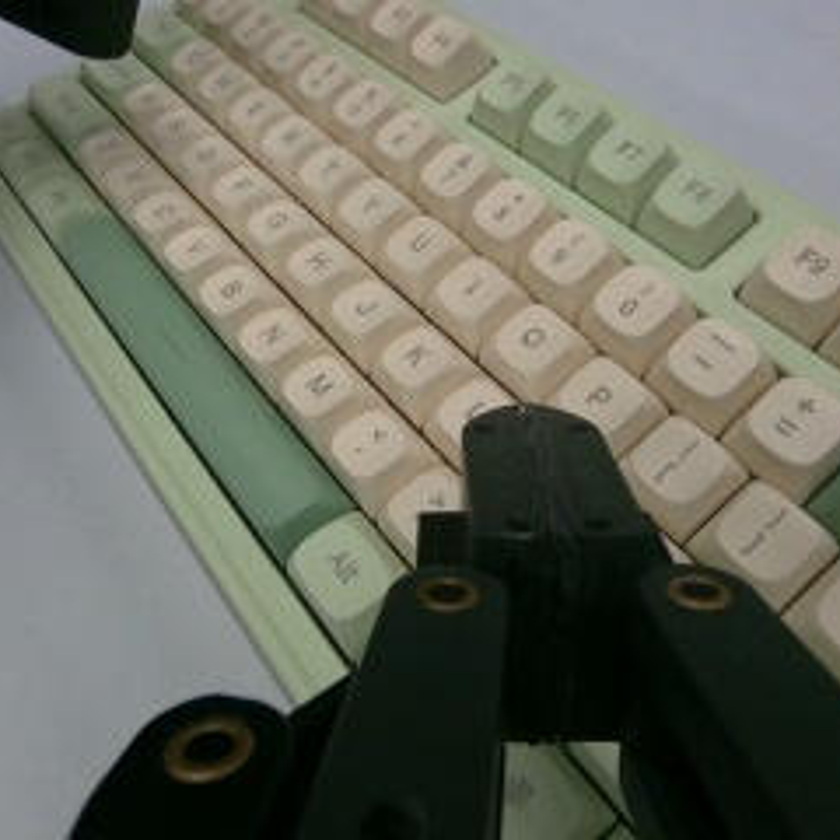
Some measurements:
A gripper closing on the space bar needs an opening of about 1.6 centimeters.
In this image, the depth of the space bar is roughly 14.8 centimeters.
